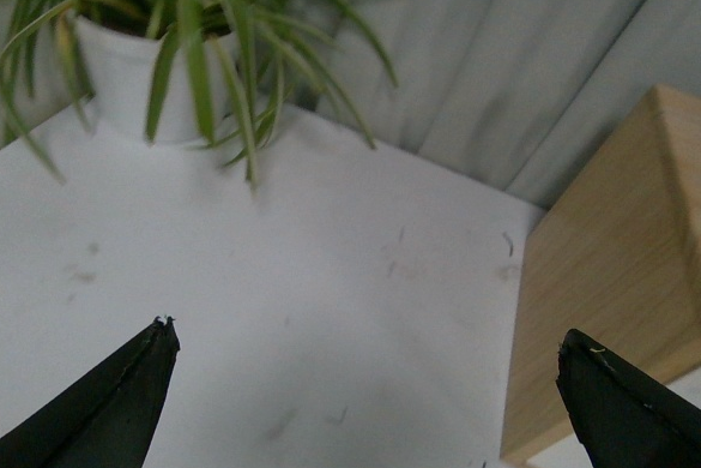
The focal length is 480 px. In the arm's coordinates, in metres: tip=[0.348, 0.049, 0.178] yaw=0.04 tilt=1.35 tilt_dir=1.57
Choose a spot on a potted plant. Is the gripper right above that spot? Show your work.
Potted plant: pixel (174, 37)
Where the gripper would land: below the image
Error right in the image ≈ -0.107 m
Error up in the image ≈ 0.315 m
Image right, in the arm's axes = (cos(yaw), sin(yaw)) = (cos(0.04), sin(0.04)) = (0.999, 0.040)
Image up, in the arm's axes = (-sin(yaw), cos(yaw)) = (-0.040, 0.999)
Move = error right × image right + error up × image up = -0.107 × (0.999, 0.040) + 0.315 × (-0.040, 0.999) = (-0.119, 0.310) m
Goal = tip + move = (0.348, 0.049) + (-0.119, 0.310) = (0.229, 0.359) m
Distance to move = √((-0.119)² + 0.310²) = 0.332 m
Lined up (within 0.02 m)? 0.332 ≥ 0.02, so no
